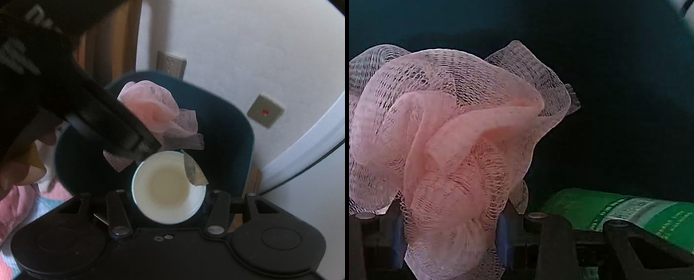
Who is nearer to the camera, the open dark teal bin at (627, 39) or the surface at (658, 8)?
Answer: That's the surface at (658, 8).
Under 10 cm from the camera, the surface at (356, 24)? Write 1 for yes and 0 for no.
Answer: 0
For this image, is the surface at (588, 12) less than 50 cm away from the camera? Write 1 for yes and 0 for no.
Answer: 1
The surface at (359, 232) is how far from the camera (centimetres)?
Answer: Roughly 8.5 cm.
Let me check the distance from the open dark teal bin at (627, 39) to the surface at (588, 12). I need it in centimetres.
Answer: About 2.8 cm, straight-line.
Is the camera more than 13 cm away from the surface at (558, 25)? Write 1 for yes and 0 for no.
Answer: 1
How far away does the surface at (603, 10) sit from the point where this was shot (centimetres)?
Answer: That's 20.5 cm.
